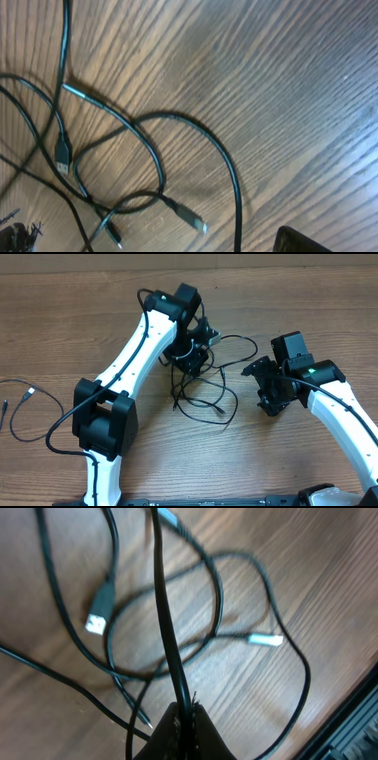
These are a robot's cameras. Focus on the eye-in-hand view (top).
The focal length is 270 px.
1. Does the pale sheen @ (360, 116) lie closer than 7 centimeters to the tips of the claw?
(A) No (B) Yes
A
